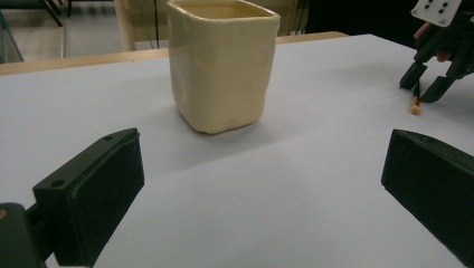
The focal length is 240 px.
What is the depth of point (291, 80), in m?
0.372
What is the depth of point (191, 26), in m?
0.182
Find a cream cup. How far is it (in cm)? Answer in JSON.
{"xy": [223, 61], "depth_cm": 19.6}
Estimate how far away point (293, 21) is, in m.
1.876
